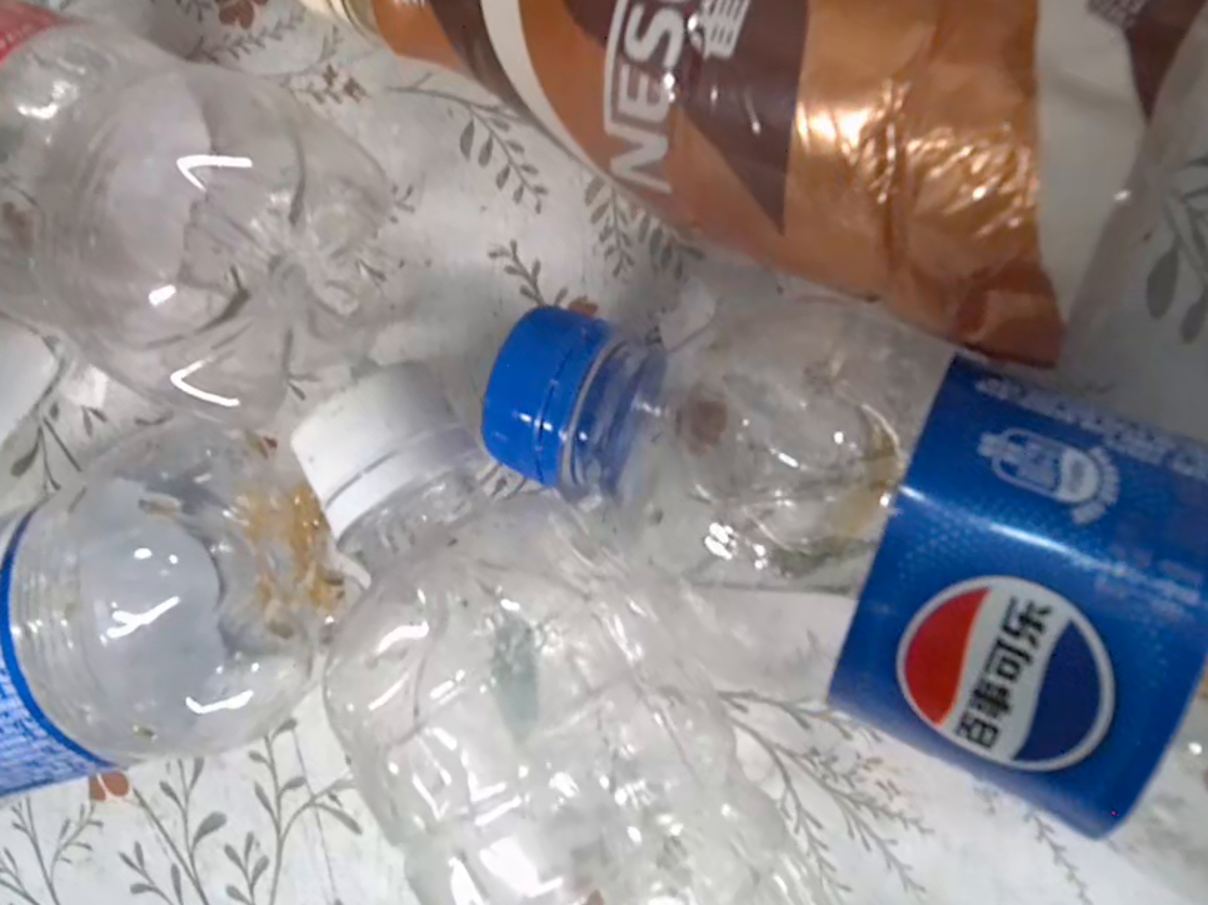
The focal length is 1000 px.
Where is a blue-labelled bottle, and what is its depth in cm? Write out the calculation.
Location: (964, 557)
Edge pixels: (975, 771), (1140, 424)
Apparent size = √((1140 − 975)² + (771 − 424)²) = 384 px
Actual size ≈ 5.1 cm
Depth = focal length × actual size ÷ apparent size = 1000 × 5.1 ÷ 384 = 13.3 cm
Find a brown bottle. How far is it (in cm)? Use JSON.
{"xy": [875, 76], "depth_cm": 13.2}
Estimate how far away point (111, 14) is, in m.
0.252
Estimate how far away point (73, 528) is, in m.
0.188
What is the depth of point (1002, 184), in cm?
12.7
